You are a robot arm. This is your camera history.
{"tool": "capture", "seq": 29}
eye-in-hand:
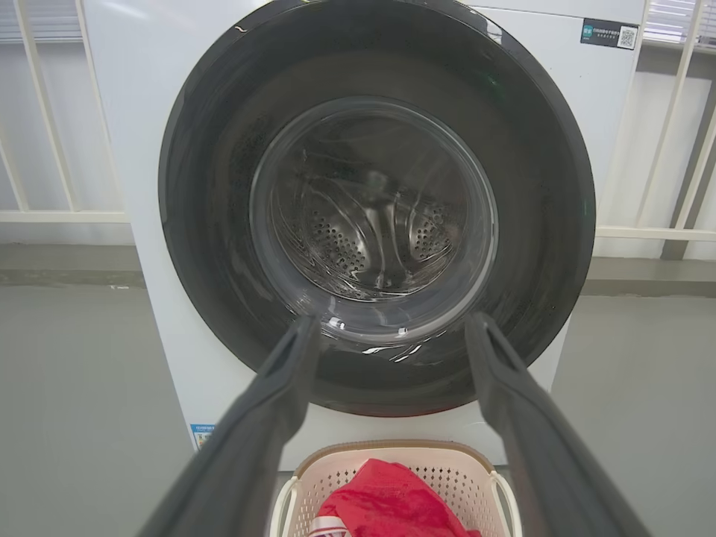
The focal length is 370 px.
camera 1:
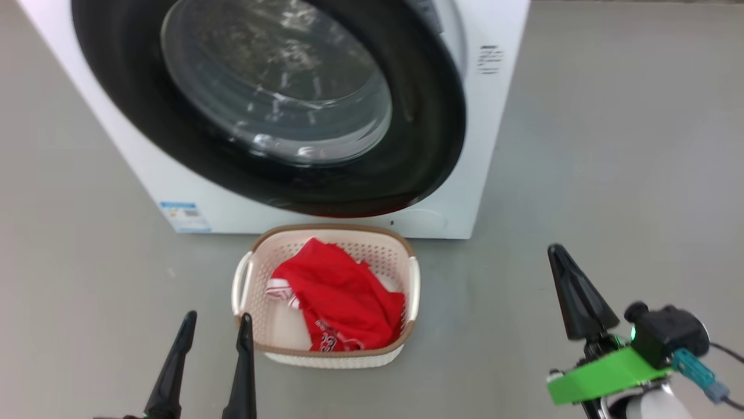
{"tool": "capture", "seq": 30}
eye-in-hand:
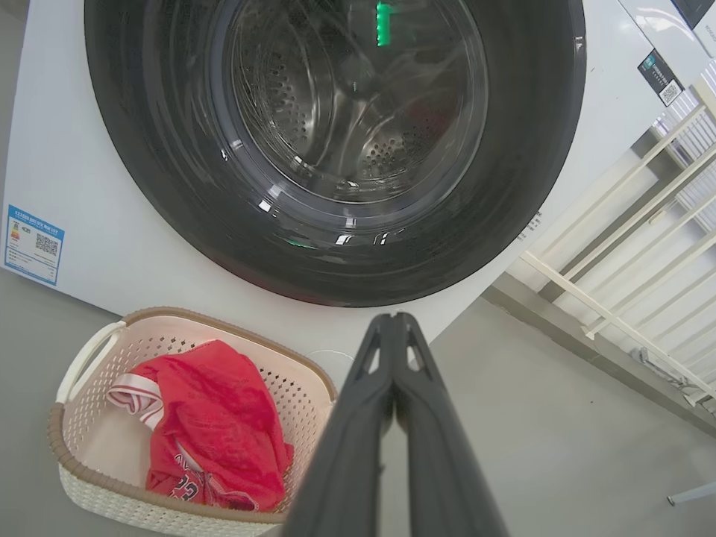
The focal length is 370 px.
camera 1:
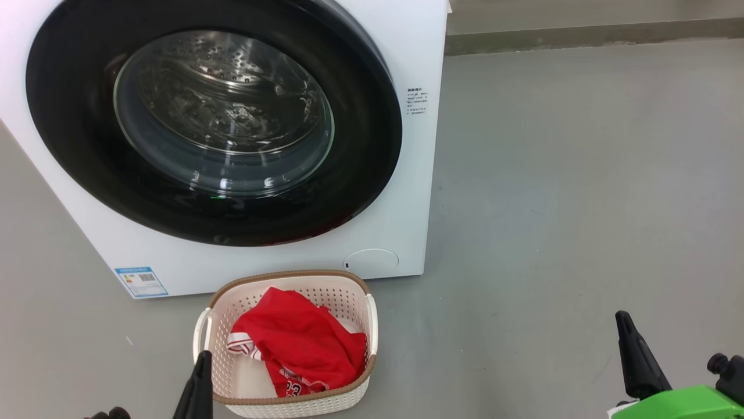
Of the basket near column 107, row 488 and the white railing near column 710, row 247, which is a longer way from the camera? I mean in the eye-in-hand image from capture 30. the white railing
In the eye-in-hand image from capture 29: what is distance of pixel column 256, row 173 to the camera roughly 17.8 inches
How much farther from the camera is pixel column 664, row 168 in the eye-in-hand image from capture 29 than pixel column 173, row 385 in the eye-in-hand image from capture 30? 35.7 inches
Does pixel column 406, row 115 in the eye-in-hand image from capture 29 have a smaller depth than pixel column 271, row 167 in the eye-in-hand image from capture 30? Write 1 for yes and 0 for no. 1
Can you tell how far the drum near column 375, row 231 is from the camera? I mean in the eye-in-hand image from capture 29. roughly 20.2 inches
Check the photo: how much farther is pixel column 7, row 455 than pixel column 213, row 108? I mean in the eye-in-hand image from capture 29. roughly 13.2 inches
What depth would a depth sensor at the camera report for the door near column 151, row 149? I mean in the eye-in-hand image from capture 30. roughly 15.9 inches
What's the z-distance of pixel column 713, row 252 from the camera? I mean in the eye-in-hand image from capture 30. roughly 56.7 inches
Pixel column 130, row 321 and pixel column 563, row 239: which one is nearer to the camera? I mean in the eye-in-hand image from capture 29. pixel column 563, row 239
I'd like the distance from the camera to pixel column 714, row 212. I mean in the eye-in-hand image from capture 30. roughly 53.3 inches
